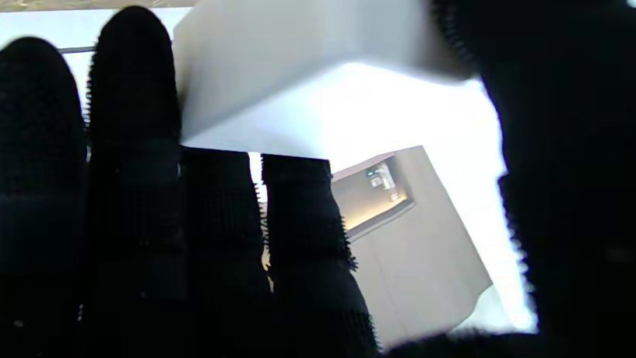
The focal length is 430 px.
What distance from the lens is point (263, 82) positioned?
2.99 inches

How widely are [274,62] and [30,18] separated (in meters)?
0.577

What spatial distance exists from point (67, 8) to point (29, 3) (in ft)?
0.171

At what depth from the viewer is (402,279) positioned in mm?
1042

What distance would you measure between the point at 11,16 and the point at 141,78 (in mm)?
542

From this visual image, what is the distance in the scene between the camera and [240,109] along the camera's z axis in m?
0.082

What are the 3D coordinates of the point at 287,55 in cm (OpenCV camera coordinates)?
(-0.5, -2.1, 7.2)

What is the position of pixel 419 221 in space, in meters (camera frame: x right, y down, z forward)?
(0.237, 0.100, 1.118)

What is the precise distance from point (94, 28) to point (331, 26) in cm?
64.4

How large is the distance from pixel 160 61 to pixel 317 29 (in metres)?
0.041

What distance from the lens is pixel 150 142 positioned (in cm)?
8.5

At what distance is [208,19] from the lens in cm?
9.3

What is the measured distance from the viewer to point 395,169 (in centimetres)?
109.7

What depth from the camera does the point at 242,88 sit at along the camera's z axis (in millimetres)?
80

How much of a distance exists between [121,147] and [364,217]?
928mm

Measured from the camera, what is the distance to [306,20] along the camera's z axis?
6.8 centimetres

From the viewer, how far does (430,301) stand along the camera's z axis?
43.13 inches

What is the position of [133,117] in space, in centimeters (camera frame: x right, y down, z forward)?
(-3.9, -1.3, 8.4)
